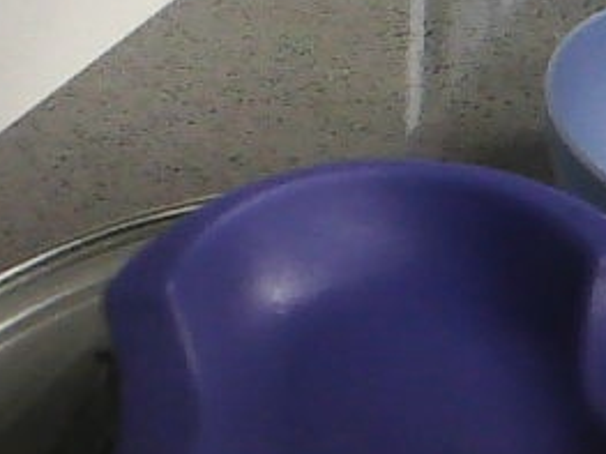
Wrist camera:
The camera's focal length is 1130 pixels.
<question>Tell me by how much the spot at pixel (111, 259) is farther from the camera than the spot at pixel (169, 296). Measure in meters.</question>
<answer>0.079 m</answer>
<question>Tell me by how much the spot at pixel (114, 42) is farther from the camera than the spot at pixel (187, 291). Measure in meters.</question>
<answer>0.399 m</answer>
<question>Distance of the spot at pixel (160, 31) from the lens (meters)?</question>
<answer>0.511 m</answer>
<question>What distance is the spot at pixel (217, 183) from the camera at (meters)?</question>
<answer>0.431 m</answer>
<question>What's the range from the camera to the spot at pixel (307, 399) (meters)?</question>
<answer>0.106 m</answer>
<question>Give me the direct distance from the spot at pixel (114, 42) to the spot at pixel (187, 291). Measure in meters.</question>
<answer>0.415 m</answer>
